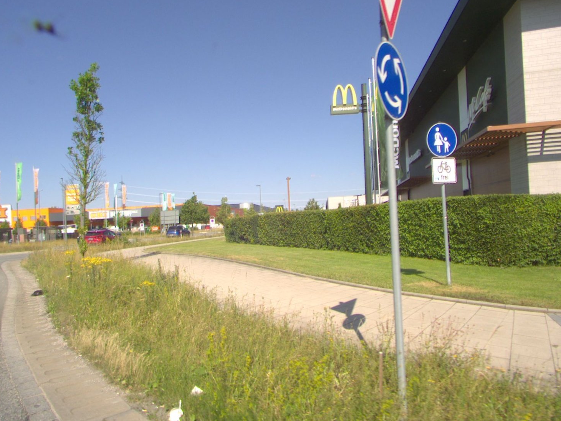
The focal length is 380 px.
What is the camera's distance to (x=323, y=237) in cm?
1541

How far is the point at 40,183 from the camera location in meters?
45.2

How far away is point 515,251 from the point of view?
9400 millimetres

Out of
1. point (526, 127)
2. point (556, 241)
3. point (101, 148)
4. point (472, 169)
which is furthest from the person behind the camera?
point (472, 169)

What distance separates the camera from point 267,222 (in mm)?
18917

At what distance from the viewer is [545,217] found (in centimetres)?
917

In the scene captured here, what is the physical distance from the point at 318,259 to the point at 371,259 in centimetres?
159

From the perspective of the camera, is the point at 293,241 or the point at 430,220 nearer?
the point at 430,220

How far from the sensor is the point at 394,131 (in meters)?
21.9

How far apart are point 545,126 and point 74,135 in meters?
15.5

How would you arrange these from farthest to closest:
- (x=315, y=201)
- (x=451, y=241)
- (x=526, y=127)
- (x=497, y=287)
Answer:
(x=315, y=201)
(x=526, y=127)
(x=451, y=241)
(x=497, y=287)

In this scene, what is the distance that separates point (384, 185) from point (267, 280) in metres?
18.7

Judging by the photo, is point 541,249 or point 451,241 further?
point 451,241

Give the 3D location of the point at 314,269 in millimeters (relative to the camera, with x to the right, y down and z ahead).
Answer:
(855, 1473, 9813)

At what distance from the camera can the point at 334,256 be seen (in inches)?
505

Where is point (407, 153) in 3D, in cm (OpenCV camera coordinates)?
(1296, -561, 4029)

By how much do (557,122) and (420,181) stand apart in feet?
61.7

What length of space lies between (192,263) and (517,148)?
13021mm

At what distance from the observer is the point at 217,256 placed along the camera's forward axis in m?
13.7

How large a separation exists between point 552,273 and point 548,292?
2220mm

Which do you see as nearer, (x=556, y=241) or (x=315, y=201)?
(x=556, y=241)

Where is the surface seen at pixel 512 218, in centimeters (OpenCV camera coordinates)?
(542, 19, 938)

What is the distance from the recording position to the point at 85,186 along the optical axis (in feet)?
37.6
